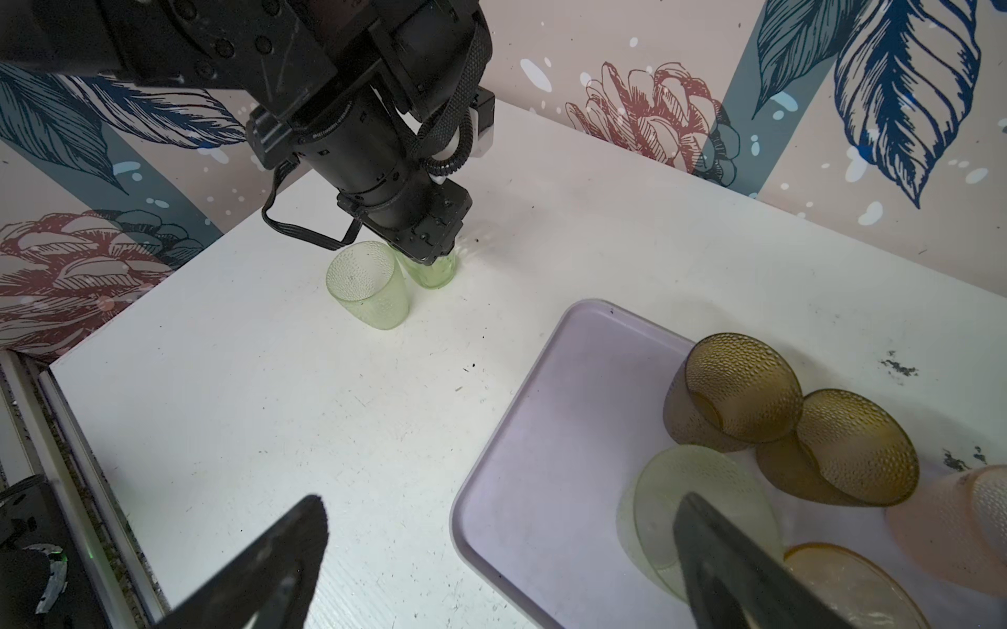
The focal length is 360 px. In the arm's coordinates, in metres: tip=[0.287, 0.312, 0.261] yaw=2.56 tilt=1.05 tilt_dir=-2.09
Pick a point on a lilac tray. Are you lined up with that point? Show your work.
Lilac tray: pixel (578, 435)
Where the gripper would land if it went straight down: (529, 540)
Error right in the image ≈ 0.052 m
Error up in the image ≈ 0.078 m
Image right, in the arm's axes = (cos(yaw), sin(yaw)) = (cos(2.56), sin(2.56)) = (-0.836, 0.549)
Image up, in the arm's axes = (-sin(yaw), cos(yaw)) = (-0.549, -0.836)
Move = error right · image right + error up · image up = 0.052 · (-0.836, 0.549) + 0.078 · (-0.549, -0.836) = (-0.086, -0.037) m
Target = tip + move = (0.287, 0.312) + (-0.086, -0.037) = (0.201, 0.275) m
Length of the move = √((-0.086)² + (-0.037)²) = 0.094 m
Lined up (within 0.02 m)? 0.094 ≥ 0.02, so no
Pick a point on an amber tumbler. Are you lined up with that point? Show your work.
Amber tumbler: pixel (732, 400)
Where the gripper would land if it went straight down: (529, 540)
Error right in the image ≈ 0.185 m
Error up in the image ≈ 0.094 m
Image right, in the arm's axes = (cos(yaw), sin(yaw)) = (cos(2.56), sin(2.56)) = (-0.836, 0.549)
Image up, in the arm's axes = (-sin(yaw), cos(yaw)) = (-0.549, -0.836)
Move = error right · image right + error up · image up = 0.185 · (-0.836, 0.549) + 0.094 · (-0.549, -0.836) = (-0.206, 0.023) m
Target = tip + move = (0.287, 0.312) + (-0.206, 0.023) = (0.081, 0.335) m
Length of the move = √((-0.206)² + 0.023²) = 0.207 m
Lined up (within 0.02 m)? 0.207 ≥ 0.02, so no
